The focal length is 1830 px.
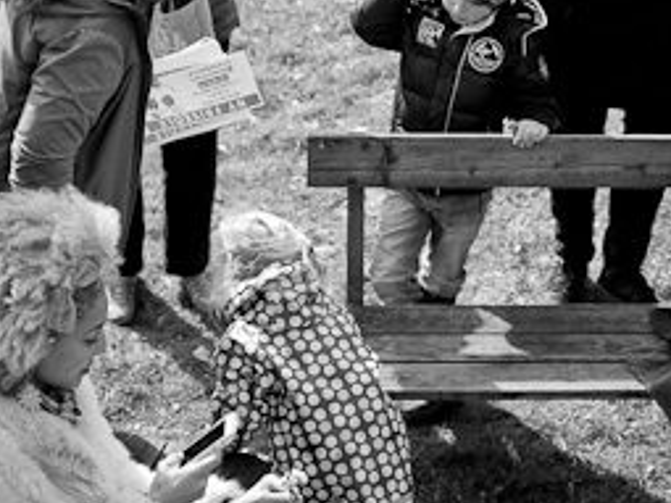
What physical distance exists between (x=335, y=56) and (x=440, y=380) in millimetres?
3308

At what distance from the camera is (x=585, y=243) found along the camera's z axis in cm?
679

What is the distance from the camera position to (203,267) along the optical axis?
690cm

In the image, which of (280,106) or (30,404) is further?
(280,106)

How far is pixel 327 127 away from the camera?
8.11 metres

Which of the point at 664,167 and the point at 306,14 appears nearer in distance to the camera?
the point at 664,167

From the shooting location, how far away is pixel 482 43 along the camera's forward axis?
5.91 meters

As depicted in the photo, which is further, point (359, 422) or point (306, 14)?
point (306, 14)

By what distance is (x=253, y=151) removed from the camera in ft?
26.2

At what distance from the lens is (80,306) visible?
413 centimetres

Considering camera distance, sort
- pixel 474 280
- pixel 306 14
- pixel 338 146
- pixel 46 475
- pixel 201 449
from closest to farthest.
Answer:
pixel 46 475, pixel 201 449, pixel 338 146, pixel 474 280, pixel 306 14

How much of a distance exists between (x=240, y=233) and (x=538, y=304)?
69.3 inches

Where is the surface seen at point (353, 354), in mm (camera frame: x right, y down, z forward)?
(52, 284, 5104)

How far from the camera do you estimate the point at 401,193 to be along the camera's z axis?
6.21 metres

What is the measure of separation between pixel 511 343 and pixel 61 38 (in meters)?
1.70

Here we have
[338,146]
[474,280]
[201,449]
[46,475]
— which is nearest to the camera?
[46,475]

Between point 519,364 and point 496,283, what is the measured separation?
1383 millimetres

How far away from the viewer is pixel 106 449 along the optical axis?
4377 millimetres

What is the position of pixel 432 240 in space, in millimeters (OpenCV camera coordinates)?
(333, -36, 6268)

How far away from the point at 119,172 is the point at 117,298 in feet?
3.73

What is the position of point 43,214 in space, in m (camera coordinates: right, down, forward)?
(-0.64, -0.08, 4.08)

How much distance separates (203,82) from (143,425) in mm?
1178

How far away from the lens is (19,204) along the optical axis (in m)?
4.12
